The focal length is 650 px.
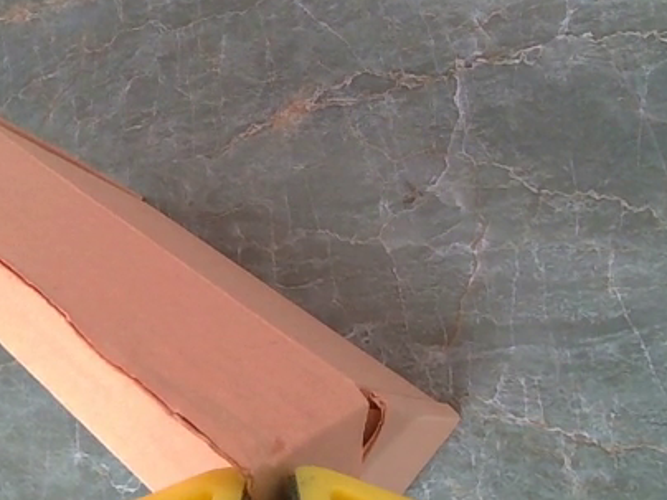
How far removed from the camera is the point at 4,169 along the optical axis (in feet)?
0.456

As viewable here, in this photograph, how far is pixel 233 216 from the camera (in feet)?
0.804

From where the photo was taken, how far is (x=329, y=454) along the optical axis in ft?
0.333

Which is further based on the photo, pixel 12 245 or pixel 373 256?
pixel 373 256

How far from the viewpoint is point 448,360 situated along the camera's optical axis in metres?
0.210

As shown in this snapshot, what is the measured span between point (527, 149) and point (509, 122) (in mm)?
11

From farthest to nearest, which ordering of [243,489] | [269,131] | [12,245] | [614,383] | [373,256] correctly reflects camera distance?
[269,131], [373,256], [614,383], [12,245], [243,489]

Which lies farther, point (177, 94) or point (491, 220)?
point (177, 94)

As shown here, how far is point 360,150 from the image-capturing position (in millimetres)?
229

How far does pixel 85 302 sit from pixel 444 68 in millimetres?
157

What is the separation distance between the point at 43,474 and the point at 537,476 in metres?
0.199

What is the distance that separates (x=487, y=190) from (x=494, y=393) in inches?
2.51

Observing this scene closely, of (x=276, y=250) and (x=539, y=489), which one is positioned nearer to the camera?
(x=539, y=489)

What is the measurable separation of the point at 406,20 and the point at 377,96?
28 millimetres

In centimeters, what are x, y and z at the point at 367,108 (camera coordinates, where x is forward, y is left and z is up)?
(23.0, -1.2, 5.0)

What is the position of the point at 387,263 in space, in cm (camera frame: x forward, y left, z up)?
(22.1, -1.8, -0.4)

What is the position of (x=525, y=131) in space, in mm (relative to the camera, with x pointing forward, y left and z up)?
(210, -60, 37)

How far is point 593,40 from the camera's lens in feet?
0.675

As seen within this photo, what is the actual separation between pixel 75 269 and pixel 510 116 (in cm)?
15.0

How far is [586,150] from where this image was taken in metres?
0.203

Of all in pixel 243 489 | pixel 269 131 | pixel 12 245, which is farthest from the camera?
pixel 269 131

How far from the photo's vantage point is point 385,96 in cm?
22.8

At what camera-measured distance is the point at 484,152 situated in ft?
0.701
